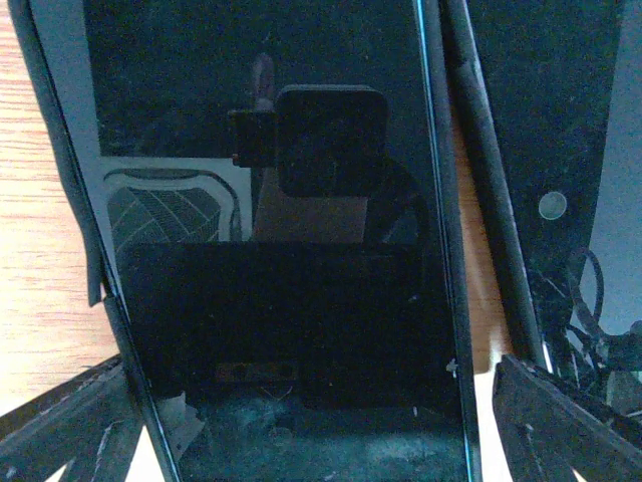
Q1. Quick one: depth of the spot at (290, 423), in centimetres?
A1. 9.0

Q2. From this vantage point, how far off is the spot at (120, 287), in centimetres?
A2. 8.2

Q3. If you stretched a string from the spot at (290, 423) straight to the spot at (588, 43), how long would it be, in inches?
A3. 4.1

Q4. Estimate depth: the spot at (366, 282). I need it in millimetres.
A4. 83

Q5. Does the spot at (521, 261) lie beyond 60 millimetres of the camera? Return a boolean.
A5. True

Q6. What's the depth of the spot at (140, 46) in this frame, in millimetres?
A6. 72

